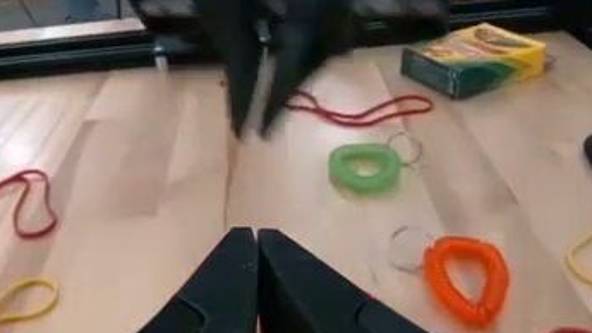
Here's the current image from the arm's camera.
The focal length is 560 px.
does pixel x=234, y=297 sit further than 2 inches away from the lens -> yes
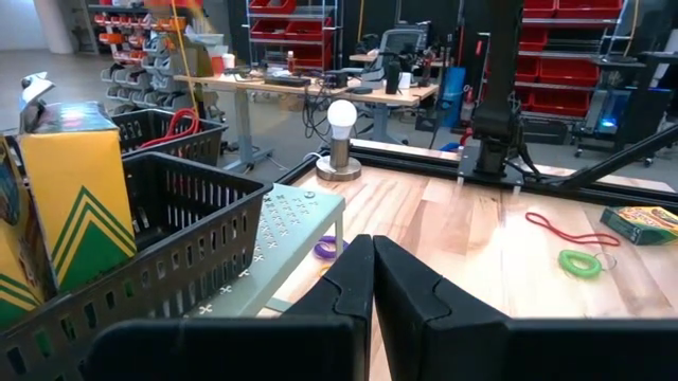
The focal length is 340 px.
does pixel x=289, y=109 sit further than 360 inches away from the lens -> no
